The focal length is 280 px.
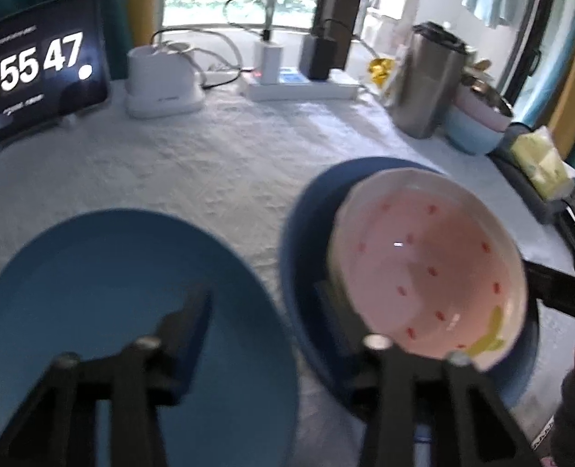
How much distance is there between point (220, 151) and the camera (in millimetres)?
271

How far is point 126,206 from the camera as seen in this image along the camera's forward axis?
0.676 feet

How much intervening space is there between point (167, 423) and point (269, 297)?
91mm

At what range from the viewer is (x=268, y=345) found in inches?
5.22

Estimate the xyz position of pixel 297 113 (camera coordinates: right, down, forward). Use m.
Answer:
(0.015, -0.156, 0.347)

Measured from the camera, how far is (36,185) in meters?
0.192

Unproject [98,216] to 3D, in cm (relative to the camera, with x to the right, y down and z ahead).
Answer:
(-11.5, -0.9, 14.5)

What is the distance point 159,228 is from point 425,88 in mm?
358

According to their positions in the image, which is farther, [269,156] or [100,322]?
[269,156]

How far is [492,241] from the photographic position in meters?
0.155

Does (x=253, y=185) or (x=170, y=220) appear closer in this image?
(x=170, y=220)

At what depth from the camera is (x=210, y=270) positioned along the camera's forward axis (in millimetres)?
153

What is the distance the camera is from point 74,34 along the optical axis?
211mm

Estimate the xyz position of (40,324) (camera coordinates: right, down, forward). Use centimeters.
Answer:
(-15.7, 6.3, 12.4)

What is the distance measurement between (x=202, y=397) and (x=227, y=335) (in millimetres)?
39

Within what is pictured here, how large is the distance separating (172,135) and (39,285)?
0.678 ft

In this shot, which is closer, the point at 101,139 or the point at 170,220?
the point at 170,220

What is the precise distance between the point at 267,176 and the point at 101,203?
0.152 m

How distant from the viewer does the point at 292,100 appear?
370 mm

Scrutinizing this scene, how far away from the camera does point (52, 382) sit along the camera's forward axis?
0.051 meters

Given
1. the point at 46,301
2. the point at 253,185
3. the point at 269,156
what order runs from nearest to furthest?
the point at 46,301 → the point at 253,185 → the point at 269,156

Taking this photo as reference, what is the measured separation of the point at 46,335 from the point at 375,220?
22.0cm

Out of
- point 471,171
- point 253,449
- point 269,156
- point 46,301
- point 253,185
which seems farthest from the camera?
point 471,171
